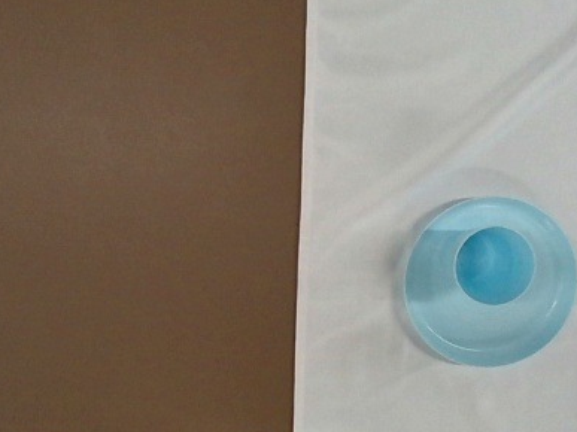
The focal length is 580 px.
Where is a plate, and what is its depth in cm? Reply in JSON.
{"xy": [436, 321], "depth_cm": 62.8}
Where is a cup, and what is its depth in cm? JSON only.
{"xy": [494, 264], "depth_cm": 60.5}
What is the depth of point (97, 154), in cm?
61.8
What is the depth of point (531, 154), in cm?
61.3
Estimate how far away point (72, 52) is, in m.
0.605
